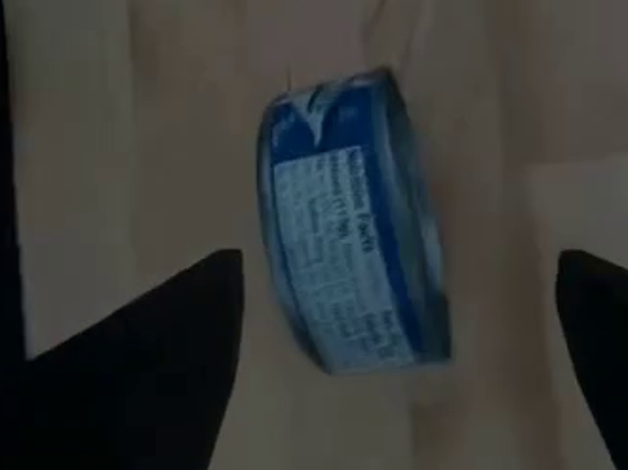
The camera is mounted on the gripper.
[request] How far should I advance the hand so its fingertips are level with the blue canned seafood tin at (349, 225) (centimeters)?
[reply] 1.9
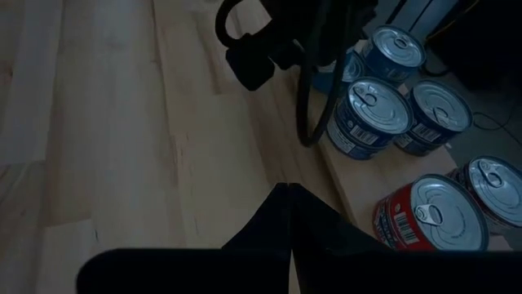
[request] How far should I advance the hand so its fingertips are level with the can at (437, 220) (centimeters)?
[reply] 11.4
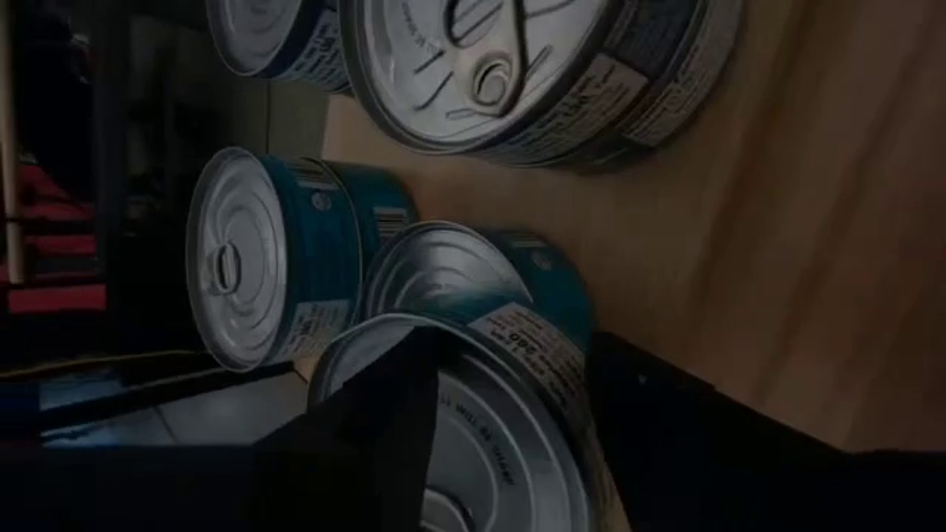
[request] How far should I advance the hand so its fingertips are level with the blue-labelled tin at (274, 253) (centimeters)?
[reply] 6.2
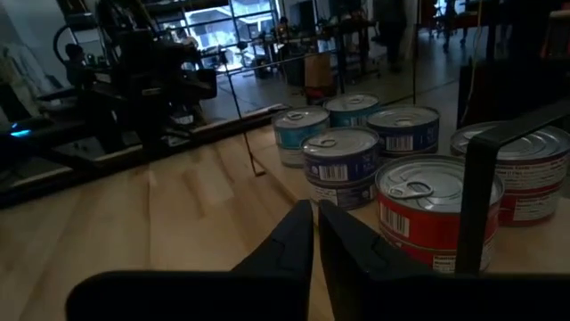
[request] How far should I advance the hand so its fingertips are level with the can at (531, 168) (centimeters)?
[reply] 10.7
